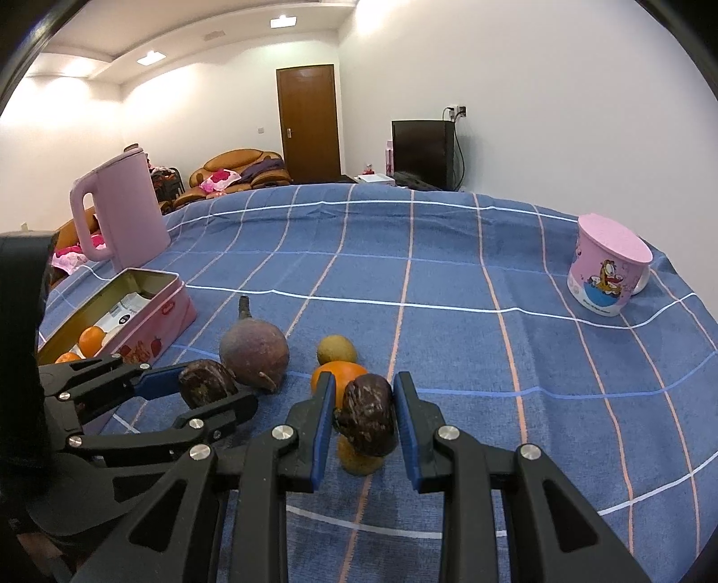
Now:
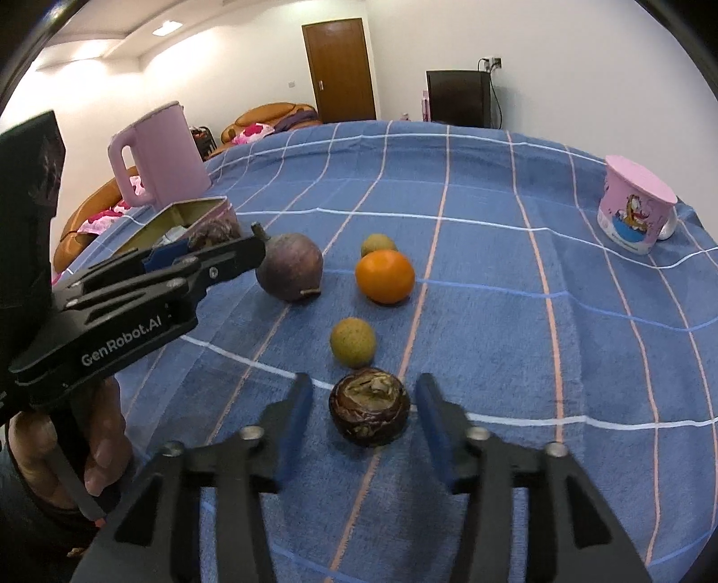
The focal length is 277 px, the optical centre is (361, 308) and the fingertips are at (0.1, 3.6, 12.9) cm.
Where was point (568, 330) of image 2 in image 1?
[540, 432]
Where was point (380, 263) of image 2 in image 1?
[337, 378]
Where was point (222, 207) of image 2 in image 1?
[175, 285]
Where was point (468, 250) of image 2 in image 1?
[433, 338]
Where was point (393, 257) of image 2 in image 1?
[351, 370]
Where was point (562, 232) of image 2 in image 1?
[532, 309]
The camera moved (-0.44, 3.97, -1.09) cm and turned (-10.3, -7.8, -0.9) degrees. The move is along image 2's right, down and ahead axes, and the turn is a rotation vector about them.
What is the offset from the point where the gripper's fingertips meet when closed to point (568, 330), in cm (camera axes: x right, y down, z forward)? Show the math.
Same point in image 1: (540, 432)
Lens distortion: too large to triangulate
Depth by eye ≈ 13.6 cm
Right of the camera ≈ 12.8 cm
Down from the camera ≈ 1.4 cm
Offset = (right, down, depth) − fingertips = (12.8, 1.4, 13.6) − (0.1, 3.6, 12.9) = (12.7, -2.2, 0.7) cm
Between the fingers? no
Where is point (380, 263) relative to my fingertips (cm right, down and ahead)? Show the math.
Same point in image 1: (337, 378)
Lens distortion: small
With the camera's turn undone = (337, 378) rotated by (10.3, 7.8, 0.9) degrees = (374, 327)
Disparity in y = 327 − 263 = 64 px
Pixels from centre = 327 − 308 = 19 px
Depth = (focal length × move down − pixels from centre × move ahead) / disparity = (277 × 3.97 − 19 × (-1.09)) / 64 = (1099.69 − (-20.71)) / 64 = 1120.4 / 64 = 17.5 cm
Right of the camera = (x − centre x) × depth / focal length = (380 − 361) × 17.5 / 277 = 1.2 cm
Down from the camera = (y − centre y) × depth / focal length = (263 − 308) × 17.5 / 277 = -2.8 cm
Offset = (right, down, depth) − fingertips = (1.2, -2.8, 17.5) − (0.1, 3.6, 12.9) = (1.1, -6.4, 4.6) cm
Between the fingers? no
